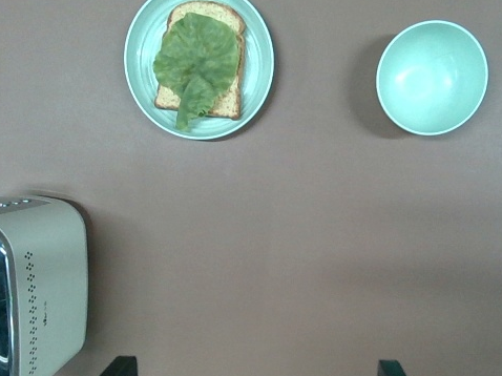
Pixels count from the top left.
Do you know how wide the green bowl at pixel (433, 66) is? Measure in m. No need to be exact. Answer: 0.14 meters
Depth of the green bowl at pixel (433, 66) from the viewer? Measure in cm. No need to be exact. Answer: 53 centimeters
